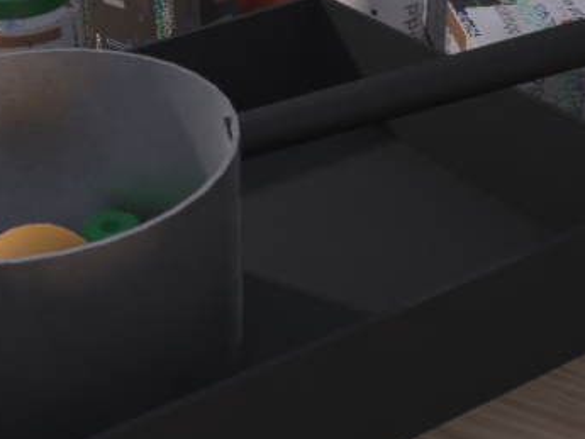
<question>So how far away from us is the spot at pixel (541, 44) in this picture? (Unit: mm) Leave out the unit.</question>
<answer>524</answer>
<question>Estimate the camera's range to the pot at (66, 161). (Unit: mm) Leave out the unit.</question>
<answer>622</answer>
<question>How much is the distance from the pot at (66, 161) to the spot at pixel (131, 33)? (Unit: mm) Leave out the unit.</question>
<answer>218</answer>
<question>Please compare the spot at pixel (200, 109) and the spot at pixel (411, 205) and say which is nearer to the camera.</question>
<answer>spot at pixel (200, 109)</answer>
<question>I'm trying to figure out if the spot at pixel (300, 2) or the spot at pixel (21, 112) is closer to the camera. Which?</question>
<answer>spot at pixel (21, 112)</answer>
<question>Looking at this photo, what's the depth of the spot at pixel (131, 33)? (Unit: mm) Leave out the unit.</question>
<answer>814</answer>
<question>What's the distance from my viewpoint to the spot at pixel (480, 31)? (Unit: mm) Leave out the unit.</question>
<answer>745</answer>
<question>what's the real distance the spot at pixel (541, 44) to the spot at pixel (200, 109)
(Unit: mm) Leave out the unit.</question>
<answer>162</answer>
